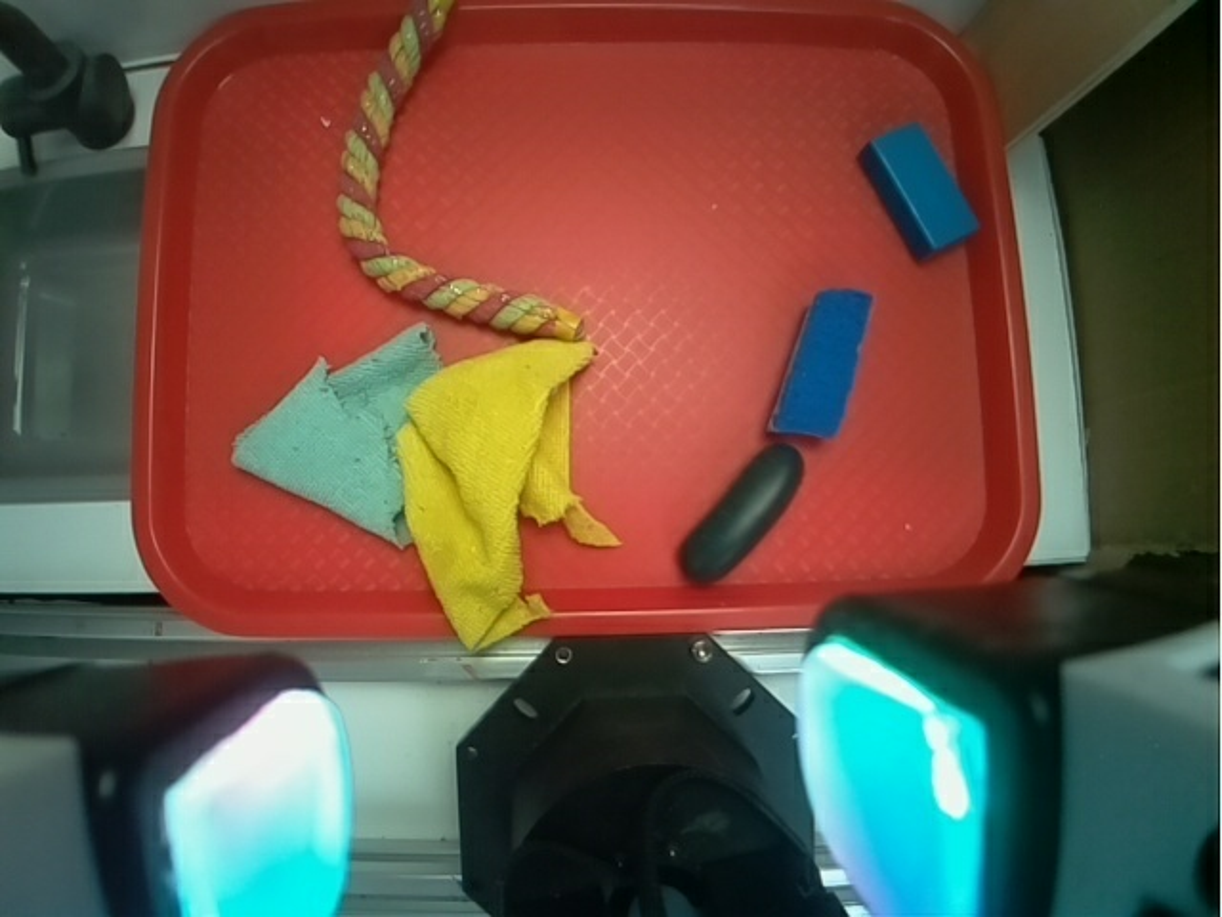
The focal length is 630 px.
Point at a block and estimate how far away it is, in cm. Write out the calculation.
Location: (919, 190)
Edge pixels: (886, 134), (952, 248)
Apparent span = √((952 - 886)² + (248 - 134)²) = 132 px
Physical span ≈ 6.2 cm
Depth = focal length · physical span / apparent span = 630 · 6.2 / 132 = 29.6 cm
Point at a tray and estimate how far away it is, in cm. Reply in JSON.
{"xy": [153, 285], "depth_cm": 27.9}
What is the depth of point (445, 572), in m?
0.27
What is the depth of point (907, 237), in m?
0.29
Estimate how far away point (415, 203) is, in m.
0.30
